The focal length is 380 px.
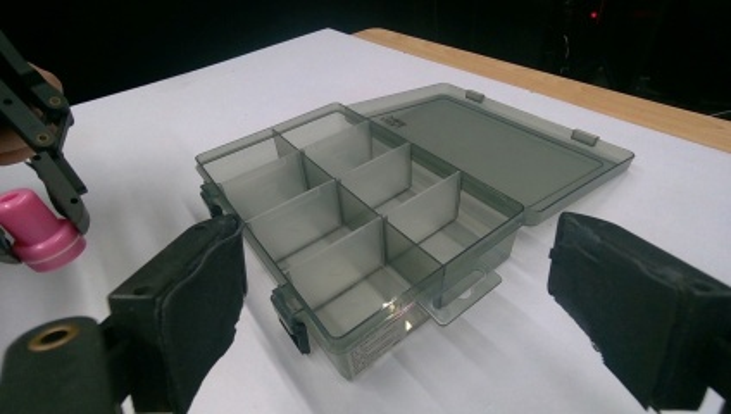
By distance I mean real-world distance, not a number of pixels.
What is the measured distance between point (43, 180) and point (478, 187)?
0.23m

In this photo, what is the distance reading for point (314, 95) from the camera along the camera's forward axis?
44.6 cm

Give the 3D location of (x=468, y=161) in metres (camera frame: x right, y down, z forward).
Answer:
(0.088, -0.039, 0.319)

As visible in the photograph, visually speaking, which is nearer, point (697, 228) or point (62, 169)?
point (62, 169)

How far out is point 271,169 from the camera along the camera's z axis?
0.27m

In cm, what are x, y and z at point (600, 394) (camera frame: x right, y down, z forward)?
(10.9, 8.6, 17.1)

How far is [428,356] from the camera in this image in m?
0.19

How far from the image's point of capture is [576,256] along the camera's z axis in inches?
3.30

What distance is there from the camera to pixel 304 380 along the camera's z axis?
0.19 metres

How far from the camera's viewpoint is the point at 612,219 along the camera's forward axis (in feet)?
0.83

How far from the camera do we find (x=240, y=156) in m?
0.29

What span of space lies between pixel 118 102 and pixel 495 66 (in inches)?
19.58

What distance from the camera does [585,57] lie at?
1.66 metres

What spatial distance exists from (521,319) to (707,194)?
7.18 inches

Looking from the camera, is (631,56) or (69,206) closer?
(69,206)

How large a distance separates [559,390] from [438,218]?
11.6 centimetres

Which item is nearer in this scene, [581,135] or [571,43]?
[581,135]

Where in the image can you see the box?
(362, 214)
